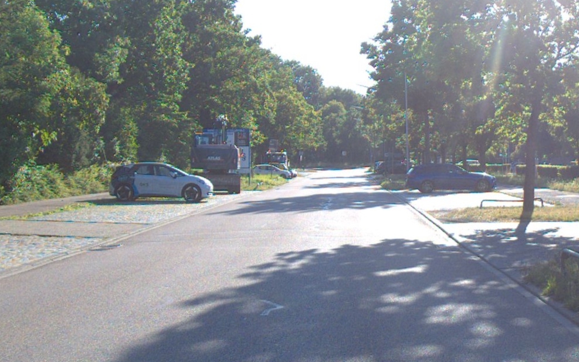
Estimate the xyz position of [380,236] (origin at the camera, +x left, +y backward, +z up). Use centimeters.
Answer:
(-201, -2086, -116)

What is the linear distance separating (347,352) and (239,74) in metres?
73.2

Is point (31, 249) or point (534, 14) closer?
point (31, 249)

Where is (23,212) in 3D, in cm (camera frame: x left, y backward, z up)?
(836, -3067, -93)

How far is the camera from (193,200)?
39572mm

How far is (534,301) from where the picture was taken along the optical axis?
34.7ft

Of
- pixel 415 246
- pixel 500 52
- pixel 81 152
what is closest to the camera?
pixel 415 246

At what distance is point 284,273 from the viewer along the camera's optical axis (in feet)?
43.7

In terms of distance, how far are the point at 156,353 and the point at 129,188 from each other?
32.5 meters

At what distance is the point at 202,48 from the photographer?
79.2 m

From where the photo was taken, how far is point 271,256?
15.8 meters

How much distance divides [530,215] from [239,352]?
18304 mm

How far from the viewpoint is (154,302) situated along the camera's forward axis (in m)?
10.7

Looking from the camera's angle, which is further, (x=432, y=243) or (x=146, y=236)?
(x=146, y=236)

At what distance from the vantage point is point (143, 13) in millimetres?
58538

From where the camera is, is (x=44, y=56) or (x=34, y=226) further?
(x=44, y=56)

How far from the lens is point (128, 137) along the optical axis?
55.6m

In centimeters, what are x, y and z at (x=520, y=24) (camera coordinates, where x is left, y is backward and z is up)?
(-675, -2716, 435)

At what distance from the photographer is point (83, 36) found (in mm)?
52975

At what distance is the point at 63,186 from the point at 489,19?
2372 cm

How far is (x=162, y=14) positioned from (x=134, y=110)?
20.2 ft

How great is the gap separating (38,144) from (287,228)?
1941 cm

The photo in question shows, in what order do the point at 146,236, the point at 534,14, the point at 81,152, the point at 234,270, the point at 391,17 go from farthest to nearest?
the point at 391,17 → the point at 81,152 → the point at 534,14 → the point at 146,236 → the point at 234,270
